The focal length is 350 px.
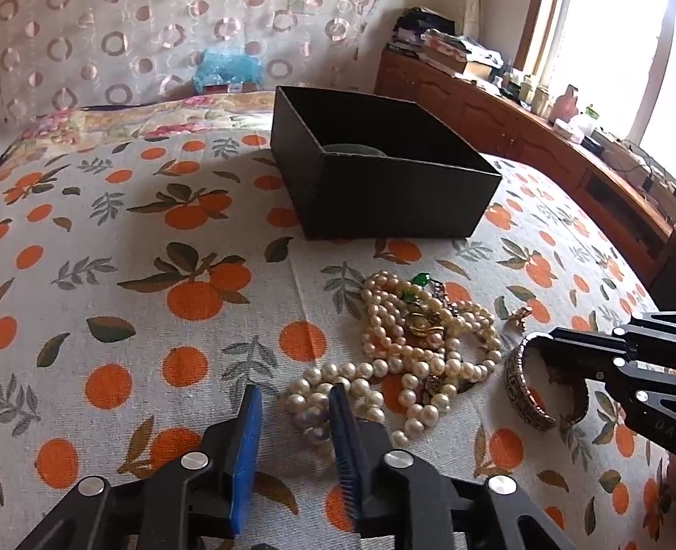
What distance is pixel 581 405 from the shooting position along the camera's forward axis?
15.9 centimetres

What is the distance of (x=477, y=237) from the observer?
251mm

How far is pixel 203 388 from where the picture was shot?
12.4cm

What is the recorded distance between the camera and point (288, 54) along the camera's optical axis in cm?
174.2

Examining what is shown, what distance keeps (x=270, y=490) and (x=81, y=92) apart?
7.064 ft

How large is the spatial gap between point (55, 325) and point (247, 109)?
1.213 meters

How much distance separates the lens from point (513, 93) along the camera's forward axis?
150.4 cm

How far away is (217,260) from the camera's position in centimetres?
17.5

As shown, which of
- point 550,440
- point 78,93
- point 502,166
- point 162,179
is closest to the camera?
point 550,440

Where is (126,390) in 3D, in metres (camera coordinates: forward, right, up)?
(0.114, -0.085, -0.045)

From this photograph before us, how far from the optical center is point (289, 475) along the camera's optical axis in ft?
0.356

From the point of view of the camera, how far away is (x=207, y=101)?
3.729ft

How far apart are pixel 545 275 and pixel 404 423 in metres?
0.188

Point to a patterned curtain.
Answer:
(183, 13)

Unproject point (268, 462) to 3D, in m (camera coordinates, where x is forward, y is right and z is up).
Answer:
(0.110, -0.024, -0.068)

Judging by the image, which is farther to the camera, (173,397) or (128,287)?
(128,287)

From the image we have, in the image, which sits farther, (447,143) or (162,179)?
(447,143)

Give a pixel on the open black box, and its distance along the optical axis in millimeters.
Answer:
(380, 180), 182 millimeters

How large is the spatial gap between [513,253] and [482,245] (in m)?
0.033
